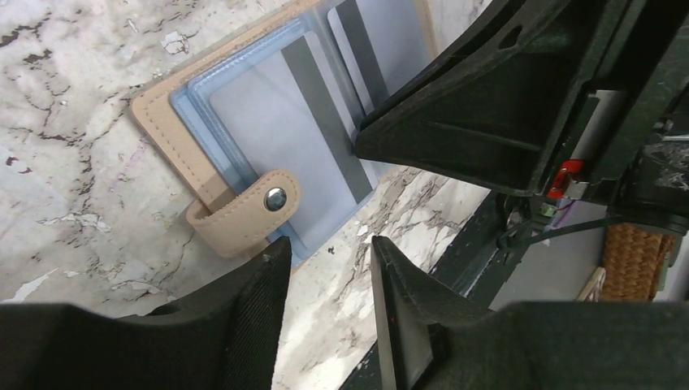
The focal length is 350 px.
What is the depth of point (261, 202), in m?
0.131
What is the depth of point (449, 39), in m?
0.227
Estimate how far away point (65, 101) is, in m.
0.106
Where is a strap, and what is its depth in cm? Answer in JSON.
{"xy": [233, 227], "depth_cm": 12.9}
